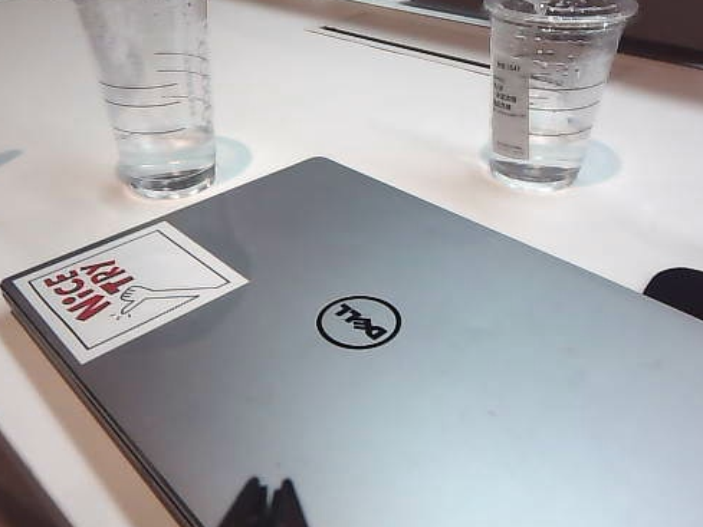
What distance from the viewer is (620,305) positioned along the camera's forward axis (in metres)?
0.31

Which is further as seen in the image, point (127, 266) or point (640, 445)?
point (127, 266)

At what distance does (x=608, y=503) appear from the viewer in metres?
0.22

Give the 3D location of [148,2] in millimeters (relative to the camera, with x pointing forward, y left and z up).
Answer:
(363, 114, 147)

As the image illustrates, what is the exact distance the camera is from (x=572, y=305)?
31.3 centimetres

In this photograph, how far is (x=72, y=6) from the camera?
36.64 inches

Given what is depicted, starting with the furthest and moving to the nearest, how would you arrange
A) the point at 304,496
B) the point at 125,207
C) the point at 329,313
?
the point at 125,207, the point at 329,313, the point at 304,496

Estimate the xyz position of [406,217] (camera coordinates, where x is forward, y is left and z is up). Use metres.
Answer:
(0.386, -0.032, 0.027)

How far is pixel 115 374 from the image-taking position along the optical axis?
280 mm

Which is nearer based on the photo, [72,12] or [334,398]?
[334,398]

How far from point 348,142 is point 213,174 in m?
0.12

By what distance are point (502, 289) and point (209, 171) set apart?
239 mm

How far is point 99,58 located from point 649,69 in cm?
53.2

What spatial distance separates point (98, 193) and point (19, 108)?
210 millimetres

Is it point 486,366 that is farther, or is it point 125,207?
point 125,207

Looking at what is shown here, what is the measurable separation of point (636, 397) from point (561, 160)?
8.79 inches

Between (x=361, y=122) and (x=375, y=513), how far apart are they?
0.40 m

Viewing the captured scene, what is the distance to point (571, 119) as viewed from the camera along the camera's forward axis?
0.43m

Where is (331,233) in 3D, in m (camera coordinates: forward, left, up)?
(0.373, 0.012, 0.017)

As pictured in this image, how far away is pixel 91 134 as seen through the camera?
0.55 m

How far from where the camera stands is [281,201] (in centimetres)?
40.7

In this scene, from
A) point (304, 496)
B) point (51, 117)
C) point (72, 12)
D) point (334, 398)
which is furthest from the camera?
point (72, 12)

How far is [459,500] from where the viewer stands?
226 millimetres
